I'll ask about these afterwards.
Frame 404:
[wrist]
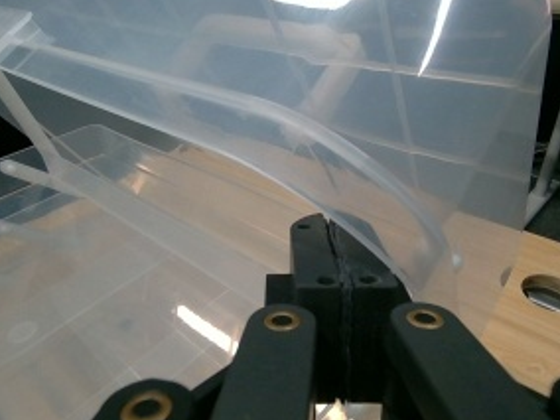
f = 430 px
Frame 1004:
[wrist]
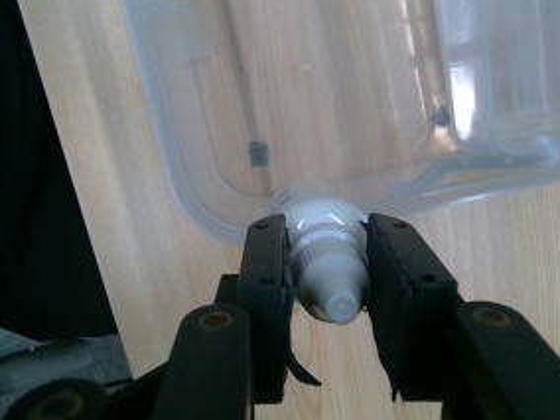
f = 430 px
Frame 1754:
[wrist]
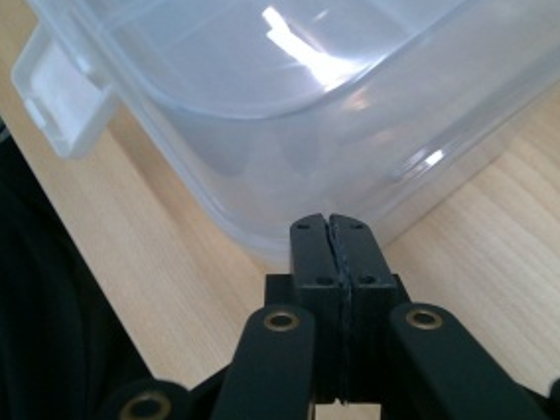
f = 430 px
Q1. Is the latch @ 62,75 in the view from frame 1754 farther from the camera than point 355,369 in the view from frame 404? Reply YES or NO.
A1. YES

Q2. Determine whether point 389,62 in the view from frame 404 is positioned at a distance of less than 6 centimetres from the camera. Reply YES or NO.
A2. NO

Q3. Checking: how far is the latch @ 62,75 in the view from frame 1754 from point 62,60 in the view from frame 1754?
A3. about 0.9 centimetres

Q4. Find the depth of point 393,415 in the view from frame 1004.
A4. about 30.7 centimetres

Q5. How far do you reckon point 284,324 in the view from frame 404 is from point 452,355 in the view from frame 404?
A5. about 2.7 centimetres

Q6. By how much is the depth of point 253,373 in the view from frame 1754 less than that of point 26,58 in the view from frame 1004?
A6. 24.6 centimetres

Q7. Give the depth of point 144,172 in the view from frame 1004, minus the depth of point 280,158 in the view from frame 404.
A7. 18.2 centimetres

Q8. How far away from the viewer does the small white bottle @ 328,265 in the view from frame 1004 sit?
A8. about 9.1 centimetres

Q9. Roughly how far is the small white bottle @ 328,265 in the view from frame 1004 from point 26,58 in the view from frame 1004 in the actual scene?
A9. about 30.6 centimetres

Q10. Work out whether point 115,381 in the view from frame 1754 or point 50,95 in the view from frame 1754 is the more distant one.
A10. point 115,381 in the view from frame 1754

